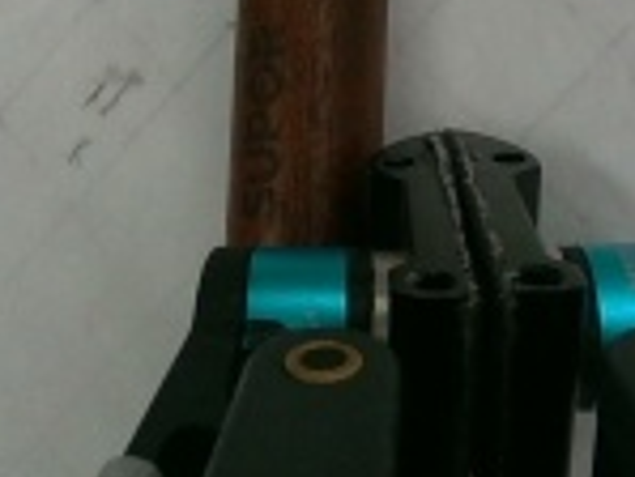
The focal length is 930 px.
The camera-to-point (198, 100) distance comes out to 0.124 meters.
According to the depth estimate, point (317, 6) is 0.104 meters from the camera.
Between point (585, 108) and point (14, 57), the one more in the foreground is point (585, 108).
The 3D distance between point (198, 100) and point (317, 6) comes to 0.027 meters.
